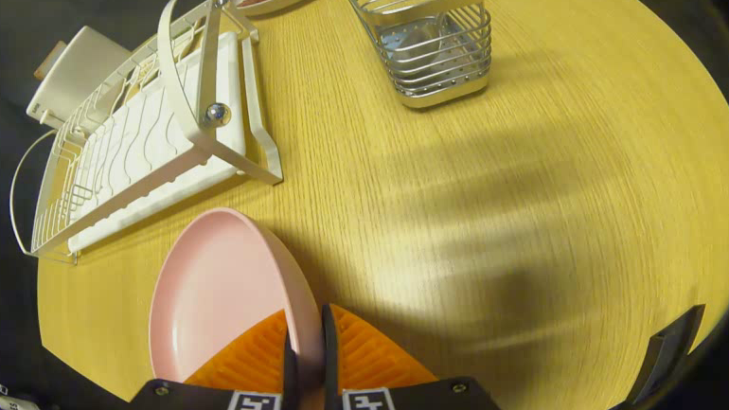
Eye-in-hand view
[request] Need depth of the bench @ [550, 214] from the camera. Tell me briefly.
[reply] The scene depth at the bench @ [550, 214] is 15.3 centimeters.
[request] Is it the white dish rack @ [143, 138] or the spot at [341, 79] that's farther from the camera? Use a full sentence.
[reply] In terms of distance to the camera, between the white dish rack @ [143, 138] and the spot at [341, 79] the larger belongs to the white dish rack @ [143, 138].
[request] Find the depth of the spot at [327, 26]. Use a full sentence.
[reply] Relative to the camera, the spot at [327, 26] sits at a depth of 27.9 centimeters.
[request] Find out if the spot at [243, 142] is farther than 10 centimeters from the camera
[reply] yes
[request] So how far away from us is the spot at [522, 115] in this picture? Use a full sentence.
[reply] The image puts the spot at [522, 115] at a depth of 17.9 centimeters.
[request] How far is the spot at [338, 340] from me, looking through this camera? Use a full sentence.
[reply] The camera sees the spot at [338, 340] at a depth of 10.7 centimeters.
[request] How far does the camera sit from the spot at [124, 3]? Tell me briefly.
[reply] The scene depth at the spot at [124, 3] is 36.8 centimeters.
